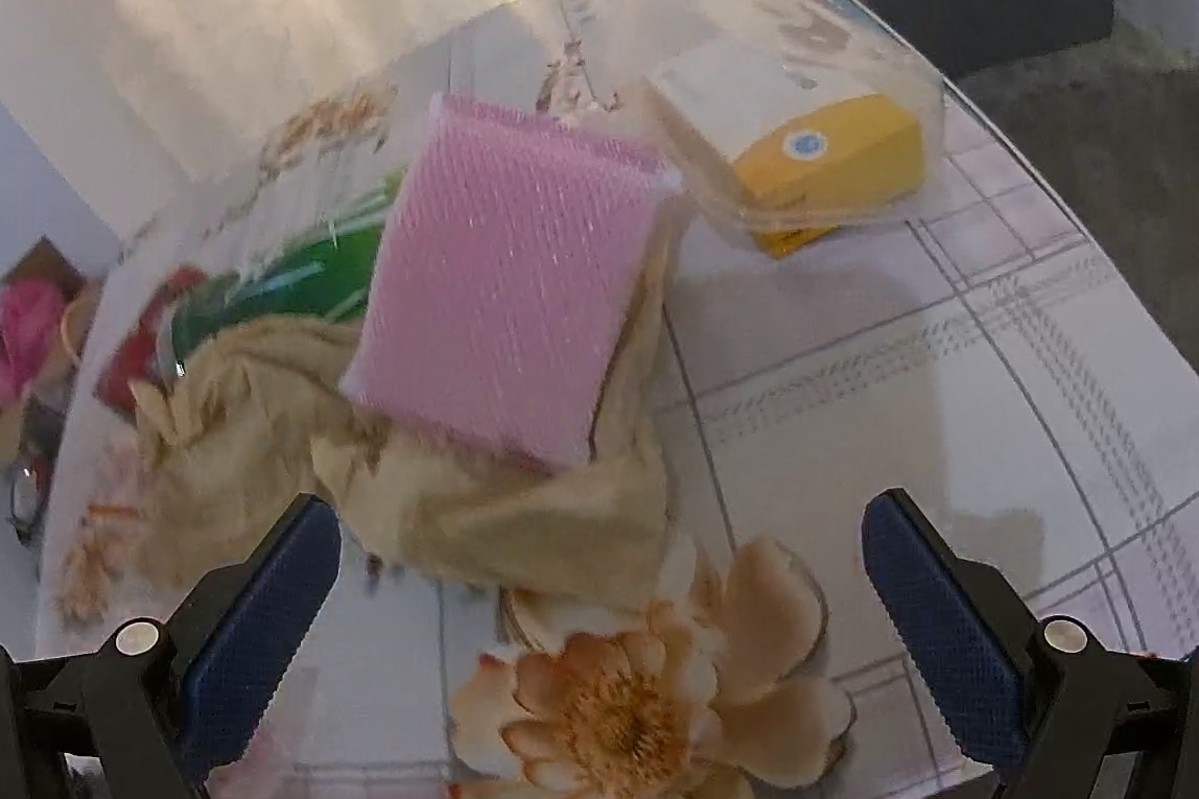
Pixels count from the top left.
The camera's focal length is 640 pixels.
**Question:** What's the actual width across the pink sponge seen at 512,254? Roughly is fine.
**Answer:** Roughly 0.08m.

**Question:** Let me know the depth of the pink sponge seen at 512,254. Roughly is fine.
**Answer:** Around 0.20m.

